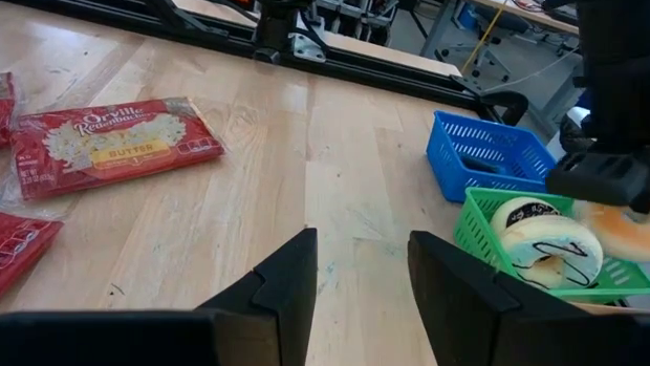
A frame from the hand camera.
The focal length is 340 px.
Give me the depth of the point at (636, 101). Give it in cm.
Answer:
around 24.3 cm
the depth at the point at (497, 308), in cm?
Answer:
around 5.9 cm
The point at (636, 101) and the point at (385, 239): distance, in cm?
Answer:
around 22.1 cm
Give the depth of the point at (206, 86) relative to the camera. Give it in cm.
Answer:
around 43.3 cm
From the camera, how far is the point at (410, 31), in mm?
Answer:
around 3298 mm
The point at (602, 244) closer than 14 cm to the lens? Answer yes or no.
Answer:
no
